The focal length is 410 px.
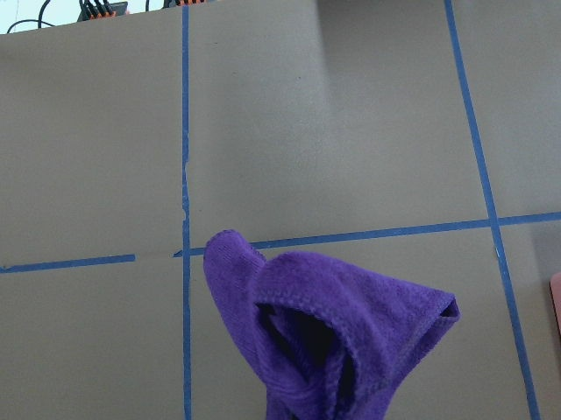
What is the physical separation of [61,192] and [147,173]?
13.1cm

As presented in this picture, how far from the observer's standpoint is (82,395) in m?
0.51

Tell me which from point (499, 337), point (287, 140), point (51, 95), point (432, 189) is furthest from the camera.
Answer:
point (51, 95)

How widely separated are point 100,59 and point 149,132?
0.16 metres

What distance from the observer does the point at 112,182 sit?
0.58 m

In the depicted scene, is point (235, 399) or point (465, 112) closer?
point (235, 399)

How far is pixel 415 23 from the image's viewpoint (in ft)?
1.94

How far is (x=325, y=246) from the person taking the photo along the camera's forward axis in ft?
1.73

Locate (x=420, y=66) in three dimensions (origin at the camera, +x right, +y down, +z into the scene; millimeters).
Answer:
(197, -203, 575)

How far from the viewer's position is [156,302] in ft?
1.75

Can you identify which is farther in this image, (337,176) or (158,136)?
(158,136)

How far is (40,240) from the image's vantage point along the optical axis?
1.883ft

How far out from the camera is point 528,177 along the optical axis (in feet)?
1.71

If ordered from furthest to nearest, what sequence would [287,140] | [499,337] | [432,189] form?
[287,140]
[432,189]
[499,337]

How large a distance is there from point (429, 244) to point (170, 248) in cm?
34.0

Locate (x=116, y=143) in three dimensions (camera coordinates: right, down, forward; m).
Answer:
(-0.245, -0.097, 0.599)

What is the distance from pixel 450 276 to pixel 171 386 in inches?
14.69

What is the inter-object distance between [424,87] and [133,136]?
1.392 feet

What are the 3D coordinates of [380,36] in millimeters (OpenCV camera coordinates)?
(145, -253, 594)

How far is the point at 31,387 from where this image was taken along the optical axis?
524 mm

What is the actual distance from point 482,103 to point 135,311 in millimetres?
543

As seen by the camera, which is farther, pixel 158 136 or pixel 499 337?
pixel 158 136

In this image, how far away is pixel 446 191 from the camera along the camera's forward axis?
0.53 m
